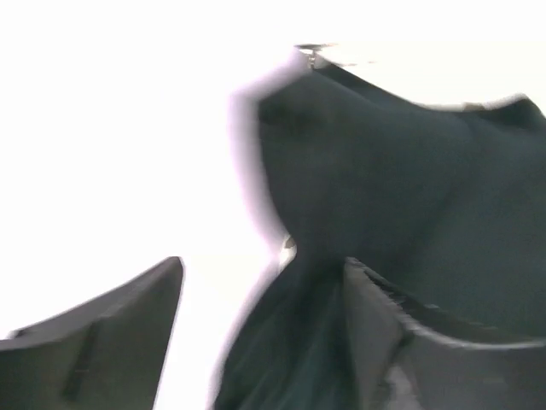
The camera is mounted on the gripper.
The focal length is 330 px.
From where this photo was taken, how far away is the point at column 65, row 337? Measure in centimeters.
6.5cm

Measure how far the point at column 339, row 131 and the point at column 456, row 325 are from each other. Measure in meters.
0.137m

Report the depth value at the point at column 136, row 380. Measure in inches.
3.8in

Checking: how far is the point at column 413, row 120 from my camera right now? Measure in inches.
7.8in

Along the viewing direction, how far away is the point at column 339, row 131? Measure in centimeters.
19.4cm

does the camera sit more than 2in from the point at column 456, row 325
yes

